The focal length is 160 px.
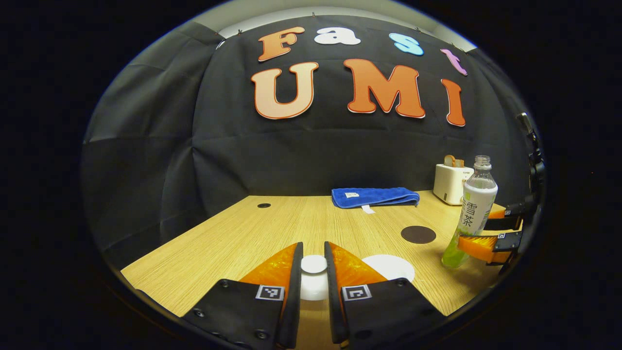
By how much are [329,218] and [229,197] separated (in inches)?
20.29

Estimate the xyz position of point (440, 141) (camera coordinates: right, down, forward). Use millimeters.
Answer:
(594, -193, 519)

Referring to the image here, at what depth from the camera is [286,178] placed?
2.258ft

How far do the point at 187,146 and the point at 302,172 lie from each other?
57.0 cm

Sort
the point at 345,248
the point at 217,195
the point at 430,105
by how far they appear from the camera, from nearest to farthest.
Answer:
the point at 345,248 < the point at 430,105 < the point at 217,195

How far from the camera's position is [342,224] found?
43.1 cm

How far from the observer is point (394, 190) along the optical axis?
0.580 m

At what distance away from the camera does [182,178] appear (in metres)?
0.515

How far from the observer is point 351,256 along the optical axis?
0.362 ft

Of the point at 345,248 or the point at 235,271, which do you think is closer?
the point at 235,271

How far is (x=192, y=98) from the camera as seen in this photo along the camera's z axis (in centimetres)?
48.4

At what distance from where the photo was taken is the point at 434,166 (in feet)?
1.853

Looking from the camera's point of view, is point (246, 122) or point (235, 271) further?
point (246, 122)

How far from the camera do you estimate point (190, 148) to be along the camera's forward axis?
0.554m

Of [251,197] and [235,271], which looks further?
[251,197]

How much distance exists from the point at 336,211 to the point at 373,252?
0.266 m

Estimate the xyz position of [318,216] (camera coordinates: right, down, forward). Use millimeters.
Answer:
(21, 144, 496)

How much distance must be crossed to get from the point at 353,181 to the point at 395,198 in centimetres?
20.9

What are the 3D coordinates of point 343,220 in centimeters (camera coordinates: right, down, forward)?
(9.7, 15.0, 45.5)

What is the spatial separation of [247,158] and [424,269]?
2.467 ft

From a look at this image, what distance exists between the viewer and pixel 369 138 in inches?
23.48

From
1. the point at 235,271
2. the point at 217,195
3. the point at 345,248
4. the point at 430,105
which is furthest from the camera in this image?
the point at 217,195

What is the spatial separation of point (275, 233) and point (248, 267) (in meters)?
0.152
